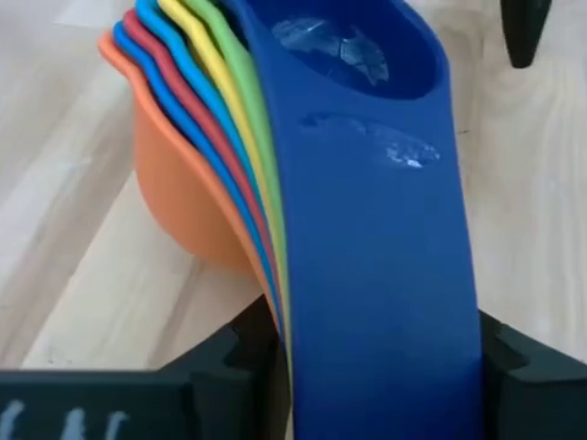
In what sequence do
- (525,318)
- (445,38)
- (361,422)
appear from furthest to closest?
(445,38)
(525,318)
(361,422)

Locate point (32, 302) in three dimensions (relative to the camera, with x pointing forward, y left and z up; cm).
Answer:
(14.2, 9.3, -2.9)

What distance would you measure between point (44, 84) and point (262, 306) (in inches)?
7.42

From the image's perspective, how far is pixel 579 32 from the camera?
192 millimetres

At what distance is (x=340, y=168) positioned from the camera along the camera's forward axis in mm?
74

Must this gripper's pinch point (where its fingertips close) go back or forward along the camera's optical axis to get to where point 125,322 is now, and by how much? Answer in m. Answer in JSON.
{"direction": "forward", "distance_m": 0.027}

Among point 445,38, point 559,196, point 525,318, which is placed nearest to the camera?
point 525,318

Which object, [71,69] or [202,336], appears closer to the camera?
[202,336]

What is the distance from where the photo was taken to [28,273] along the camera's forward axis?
148 millimetres

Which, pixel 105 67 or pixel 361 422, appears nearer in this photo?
pixel 361 422

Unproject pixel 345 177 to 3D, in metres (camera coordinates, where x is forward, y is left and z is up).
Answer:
(0.073, -0.010, 0.008)

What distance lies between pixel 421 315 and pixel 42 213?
0.513ft

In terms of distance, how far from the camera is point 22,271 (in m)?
0.149

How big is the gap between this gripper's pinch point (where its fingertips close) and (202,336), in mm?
53

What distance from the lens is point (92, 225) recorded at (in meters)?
0.157

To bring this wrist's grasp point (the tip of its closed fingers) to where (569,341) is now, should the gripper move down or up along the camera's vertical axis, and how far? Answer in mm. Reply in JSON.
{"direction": "down", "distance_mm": 19}

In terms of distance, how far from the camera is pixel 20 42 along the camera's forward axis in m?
0.223

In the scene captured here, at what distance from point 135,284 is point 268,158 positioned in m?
0.091

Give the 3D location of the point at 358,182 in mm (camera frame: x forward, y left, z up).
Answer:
(73, -12, 7)

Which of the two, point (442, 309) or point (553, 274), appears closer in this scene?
point (442, 309)

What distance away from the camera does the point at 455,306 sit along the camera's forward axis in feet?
0.227

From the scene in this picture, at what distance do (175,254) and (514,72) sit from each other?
0.172 meters

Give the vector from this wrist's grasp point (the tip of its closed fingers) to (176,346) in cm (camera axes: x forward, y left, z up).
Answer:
(2.1, 5.3, -2.2)

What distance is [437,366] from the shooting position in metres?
0.065

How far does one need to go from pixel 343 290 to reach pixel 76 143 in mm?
161

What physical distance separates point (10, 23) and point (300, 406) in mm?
276

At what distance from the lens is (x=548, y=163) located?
0.505ft
